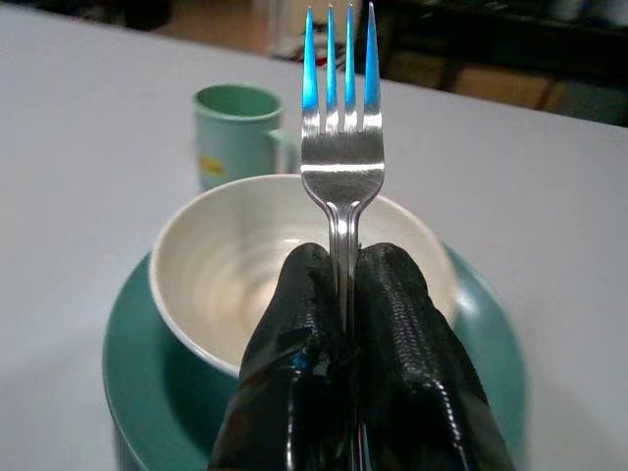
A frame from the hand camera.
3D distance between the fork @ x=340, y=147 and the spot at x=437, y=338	72 mm
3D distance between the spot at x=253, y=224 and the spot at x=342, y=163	156 mm
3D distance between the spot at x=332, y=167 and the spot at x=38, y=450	198 mm
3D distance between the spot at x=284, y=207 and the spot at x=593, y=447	224 mm
